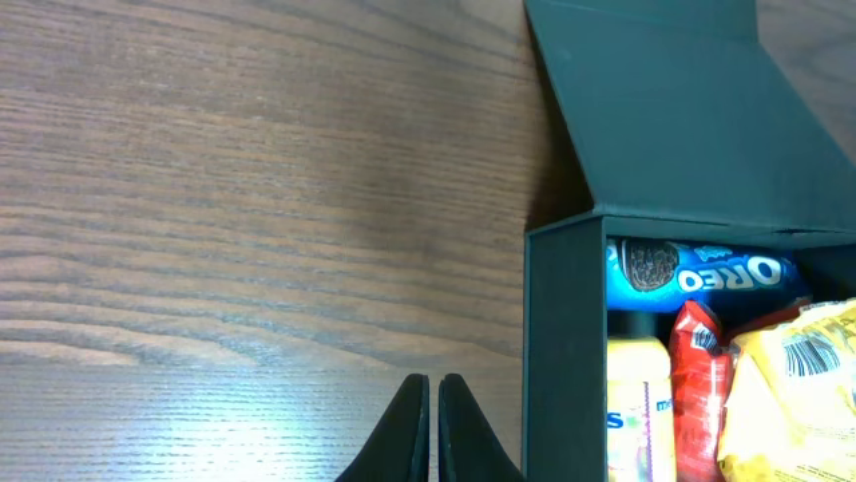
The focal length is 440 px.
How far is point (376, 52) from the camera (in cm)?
27.6
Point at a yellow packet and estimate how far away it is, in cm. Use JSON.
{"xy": [789, 433], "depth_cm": 22.7}
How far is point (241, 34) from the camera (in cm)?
25.9
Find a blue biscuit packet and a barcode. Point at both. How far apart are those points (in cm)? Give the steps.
Blue biscuit packet: at (744, 280), depth ≈ 26.5 cm
Barcode: at (812, 356), depth ≈ 21.4 cm
Gap across the image ≈ 3.4 cm
Depth gap = 26.5 − 21.4 = 5.1 cm
Straight-line distance = √(gap across the image² + depth gap²) = √(3.4² + 5.1²) = 6.1 cm
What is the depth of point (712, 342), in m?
0.254
